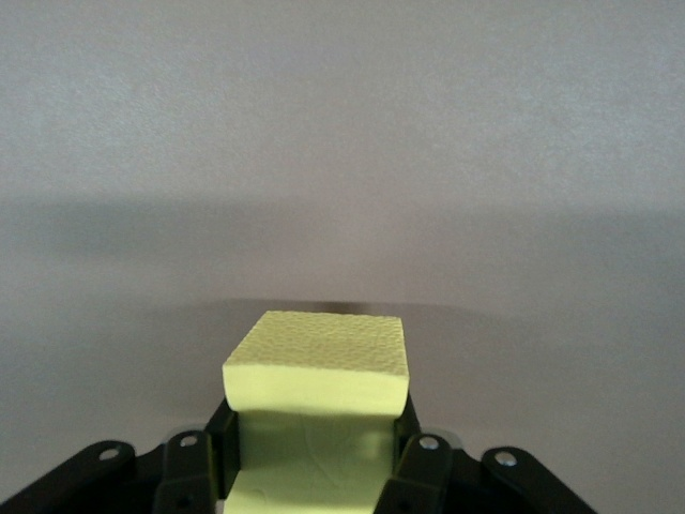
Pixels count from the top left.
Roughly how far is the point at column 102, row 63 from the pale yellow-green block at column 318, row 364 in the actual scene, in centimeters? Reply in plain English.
The pale yellow-green block at column 318, row 364 lies at a distance from the point at column 102, row 63 of about 18.3 centimeters.
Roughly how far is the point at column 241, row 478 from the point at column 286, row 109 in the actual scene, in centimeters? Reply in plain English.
The point at column 286, row 109 lies at a distance from the point at column 241, row 478 of about 15.9 centimeters.
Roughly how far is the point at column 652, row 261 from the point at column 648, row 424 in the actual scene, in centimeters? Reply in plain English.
The point at column 648, row 424 lies at a distance from the point at column 652, row 261 of about 9.4 centimeters.
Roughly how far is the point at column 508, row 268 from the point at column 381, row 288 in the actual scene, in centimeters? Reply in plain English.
The point at column 381, row 288 lies at a distance from the point at column 508, row 268 of about 6.6 centimeters.
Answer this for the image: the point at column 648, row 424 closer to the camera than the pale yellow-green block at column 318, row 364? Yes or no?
No
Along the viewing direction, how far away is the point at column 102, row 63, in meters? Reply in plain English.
The camera is separated from the point at column 102, row 63 by 0.199 meters.
